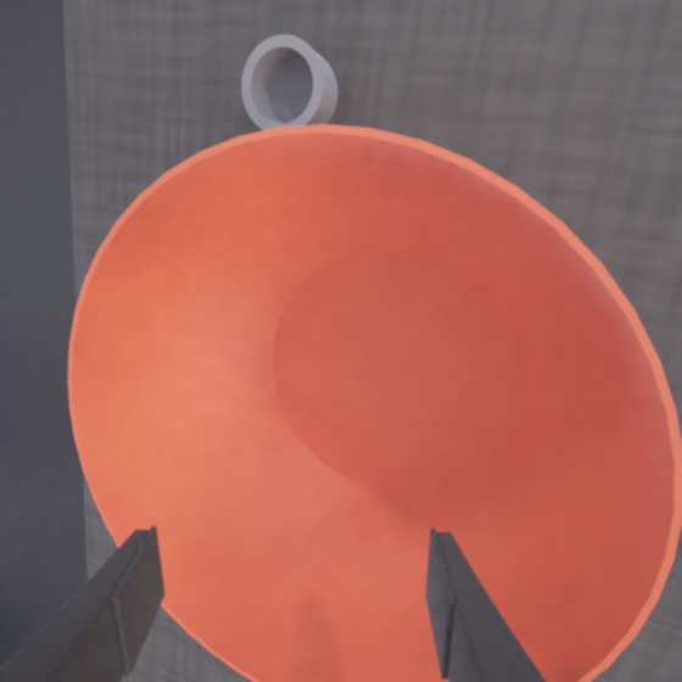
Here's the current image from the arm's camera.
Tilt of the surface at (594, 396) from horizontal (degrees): 63 degrees
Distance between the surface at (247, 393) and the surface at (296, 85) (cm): 11.9 cm
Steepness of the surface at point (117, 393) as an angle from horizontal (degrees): 87 degrees
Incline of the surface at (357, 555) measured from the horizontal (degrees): 56 degrees
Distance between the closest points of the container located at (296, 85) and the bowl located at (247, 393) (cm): 2.8 cm
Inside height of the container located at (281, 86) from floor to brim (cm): 1.2 cm
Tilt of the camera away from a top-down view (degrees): 25 degrees
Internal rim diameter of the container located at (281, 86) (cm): 2.4 cm
